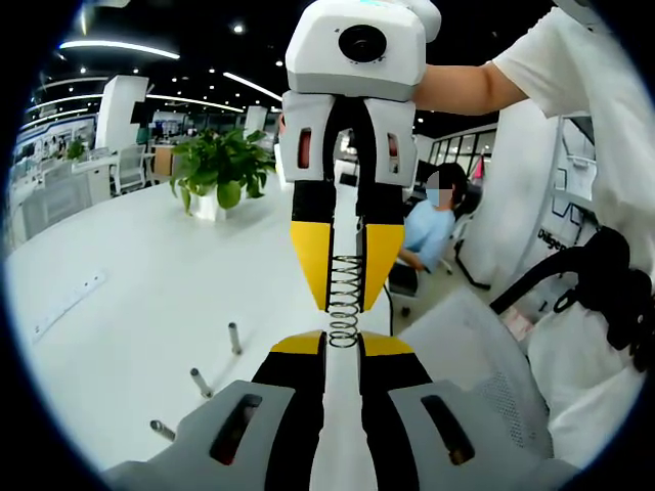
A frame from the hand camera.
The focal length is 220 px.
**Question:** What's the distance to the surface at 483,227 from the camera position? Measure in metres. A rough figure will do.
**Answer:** About 2.30 m from the camera.

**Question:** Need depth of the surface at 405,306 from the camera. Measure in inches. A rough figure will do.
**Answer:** About 65 in.

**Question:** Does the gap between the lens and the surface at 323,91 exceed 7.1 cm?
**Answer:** yes

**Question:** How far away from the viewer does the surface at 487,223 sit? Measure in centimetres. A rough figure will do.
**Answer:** It's about 222 cm away.

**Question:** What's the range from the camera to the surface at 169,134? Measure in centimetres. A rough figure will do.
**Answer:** About 423 cm.

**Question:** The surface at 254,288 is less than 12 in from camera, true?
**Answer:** no

